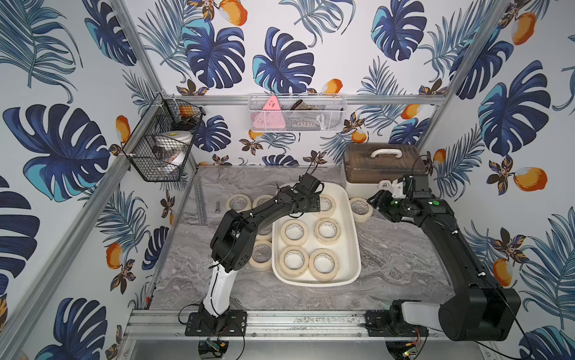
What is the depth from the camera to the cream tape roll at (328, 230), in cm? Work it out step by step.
Opposite edges: (318, 240), (337, 221)
Actual size ≈ 12.0 cm
Apparent size = sqrt((337 - 318)^2 + (240 - 221)^2) = 27 px
Focal length ≈ 220 px
Depth = focal length * actual size / apparent size = 220 * 12.0 / 27 = 97.8 cm
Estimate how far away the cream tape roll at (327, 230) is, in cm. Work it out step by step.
Opposite edges: (318, 221), (336, 240)
Actual size ≈ 11.0 cm
Apparent size = sqrt((336 - 318)^2 + (240 - 221)^2) = 26 px
Depth = focal length * actual size / apparent size = 220 * 11.0 / 26 = 93.1 cm
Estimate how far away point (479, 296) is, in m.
0.398
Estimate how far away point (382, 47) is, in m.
0.810
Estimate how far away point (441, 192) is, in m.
0.999
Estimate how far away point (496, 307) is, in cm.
43.0
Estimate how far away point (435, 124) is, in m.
1.023
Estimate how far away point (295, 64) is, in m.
0.852
